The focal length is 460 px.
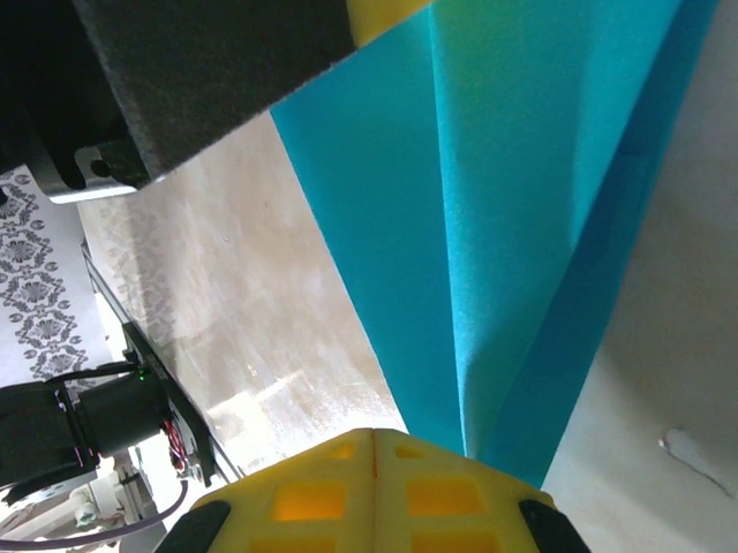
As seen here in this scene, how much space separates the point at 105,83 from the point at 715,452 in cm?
11.0

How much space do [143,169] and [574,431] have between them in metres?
0.09

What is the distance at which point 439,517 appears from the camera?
60mm

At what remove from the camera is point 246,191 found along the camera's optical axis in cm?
17.4

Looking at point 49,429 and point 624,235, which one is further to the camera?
point 49,429

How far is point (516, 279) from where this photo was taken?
0.286 feet

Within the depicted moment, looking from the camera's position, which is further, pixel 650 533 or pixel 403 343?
pixel 403 343

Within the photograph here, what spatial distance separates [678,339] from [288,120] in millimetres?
99

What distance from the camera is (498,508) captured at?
6.2cm

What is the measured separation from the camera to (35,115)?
6.5 cm

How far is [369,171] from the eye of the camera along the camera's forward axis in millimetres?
109

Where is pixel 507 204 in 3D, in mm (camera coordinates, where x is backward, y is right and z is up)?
(-83, 26, 14)

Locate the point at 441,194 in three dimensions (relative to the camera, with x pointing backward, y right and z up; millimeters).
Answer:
(-99, 16, 19)

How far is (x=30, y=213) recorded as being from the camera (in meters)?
0.57

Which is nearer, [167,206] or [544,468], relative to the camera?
[544,468]

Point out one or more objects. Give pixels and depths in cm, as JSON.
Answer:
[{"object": "paper", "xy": [484, 207], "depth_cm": 8.7}]

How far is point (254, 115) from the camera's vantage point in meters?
0.06

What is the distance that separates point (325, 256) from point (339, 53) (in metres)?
0.09
